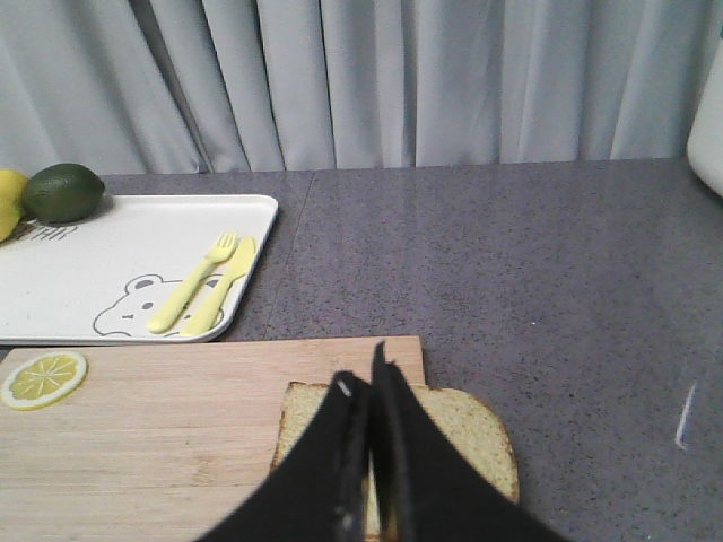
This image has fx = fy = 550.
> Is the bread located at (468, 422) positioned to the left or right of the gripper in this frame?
From what I can see, right.
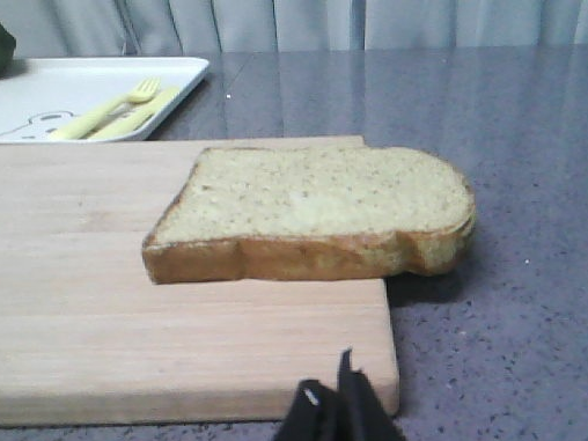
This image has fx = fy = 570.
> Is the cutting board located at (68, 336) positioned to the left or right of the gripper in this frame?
From what I can see, left.
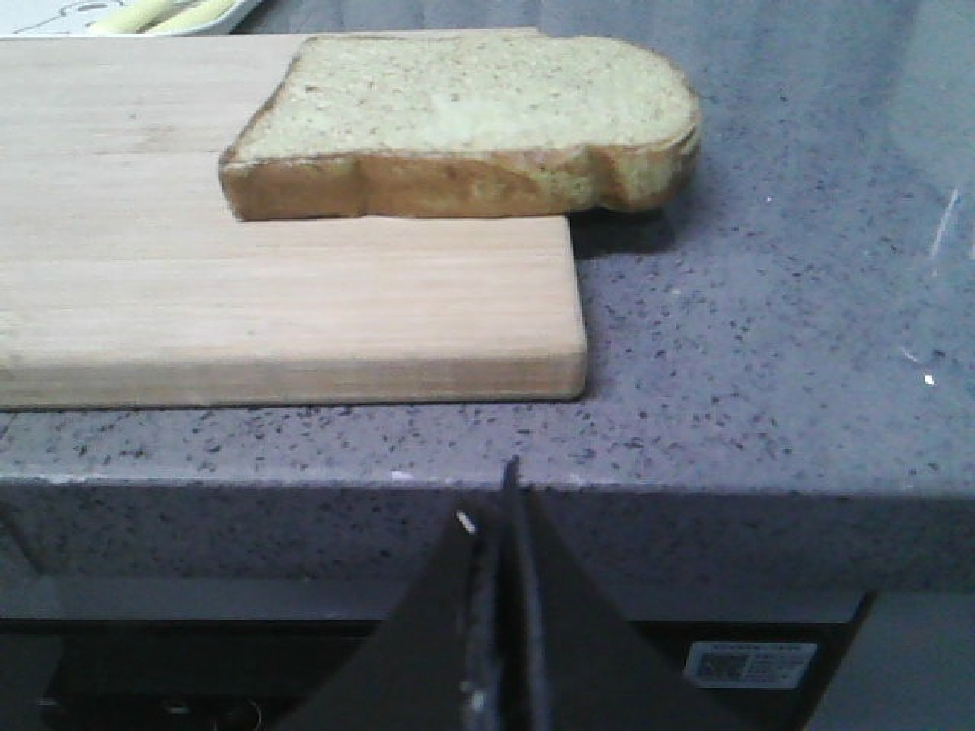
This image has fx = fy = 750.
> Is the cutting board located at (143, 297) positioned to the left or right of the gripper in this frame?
From what I can see, left.
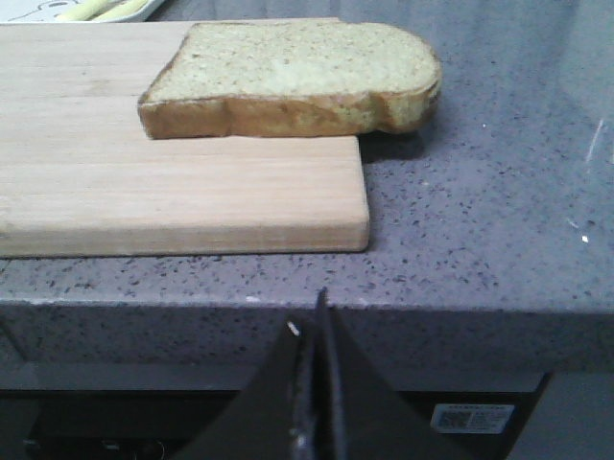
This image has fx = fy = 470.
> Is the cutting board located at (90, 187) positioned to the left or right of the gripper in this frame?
From what I can see, left.
